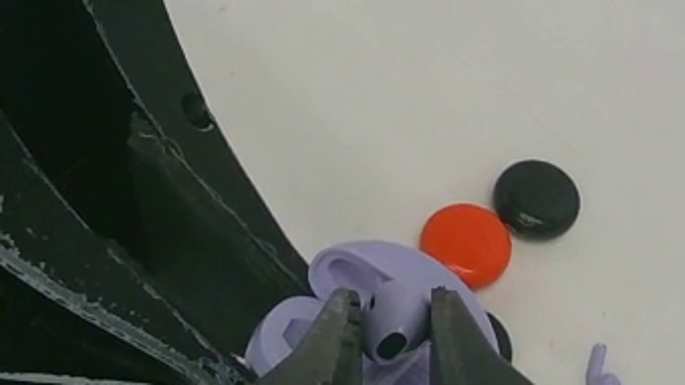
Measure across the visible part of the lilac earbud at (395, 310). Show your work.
Actual size ~ 1.5 cm
Endpoints: (395, 279), (395, 357)
Size in pixels = 357 - 279 = 78 px
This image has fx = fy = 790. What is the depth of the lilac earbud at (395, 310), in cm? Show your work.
Depth = focal length * actual size / size in pixels = 790 * 1.5 / 78 = 15.2 cm
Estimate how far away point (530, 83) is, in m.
0.506
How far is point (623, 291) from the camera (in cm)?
43.2
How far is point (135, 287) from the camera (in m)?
0.156
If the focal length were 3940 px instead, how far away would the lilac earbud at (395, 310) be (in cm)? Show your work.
Depth = focal length * actual size / size in pixels = 3940 * 1.5 / 78 = 75.8 cm
